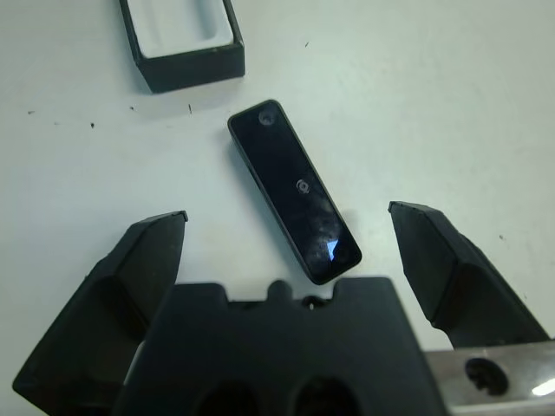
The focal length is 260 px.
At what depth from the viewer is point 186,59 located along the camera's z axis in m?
0.12

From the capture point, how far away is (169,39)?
13.2 cm

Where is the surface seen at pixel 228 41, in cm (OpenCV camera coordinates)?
(-2.7, -8.4, 11.8)

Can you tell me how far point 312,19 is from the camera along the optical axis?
5.86 inches

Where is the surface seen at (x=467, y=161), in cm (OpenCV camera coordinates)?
(10.8, -3.6, 15.2)

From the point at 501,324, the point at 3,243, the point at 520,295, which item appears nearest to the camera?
the point at 501,324

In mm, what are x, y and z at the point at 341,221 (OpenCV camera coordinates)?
(27, -1, 127)

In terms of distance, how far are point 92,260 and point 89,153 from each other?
0.05 meters

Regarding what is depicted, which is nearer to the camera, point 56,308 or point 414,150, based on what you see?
point 56,308

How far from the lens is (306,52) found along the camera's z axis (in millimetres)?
146

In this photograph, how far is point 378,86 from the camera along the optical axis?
0.15 m

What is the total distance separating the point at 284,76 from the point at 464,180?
0.12 metres

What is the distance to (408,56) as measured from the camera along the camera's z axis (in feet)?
0.51

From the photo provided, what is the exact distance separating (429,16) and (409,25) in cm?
1.7

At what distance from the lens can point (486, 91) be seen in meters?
0.16

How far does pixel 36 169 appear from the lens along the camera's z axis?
0.398 feet

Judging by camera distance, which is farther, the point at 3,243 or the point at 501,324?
the point at 3,243

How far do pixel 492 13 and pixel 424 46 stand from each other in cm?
6.5

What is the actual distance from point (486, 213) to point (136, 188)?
19.4 centimetres

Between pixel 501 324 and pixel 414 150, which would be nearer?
pixel 501 324

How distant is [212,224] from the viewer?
0.426 feet

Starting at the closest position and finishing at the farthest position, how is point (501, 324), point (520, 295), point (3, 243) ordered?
1. point (501, 324)
2. point (3, 243)
3. point (520, 295)

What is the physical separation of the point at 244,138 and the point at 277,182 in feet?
0.09
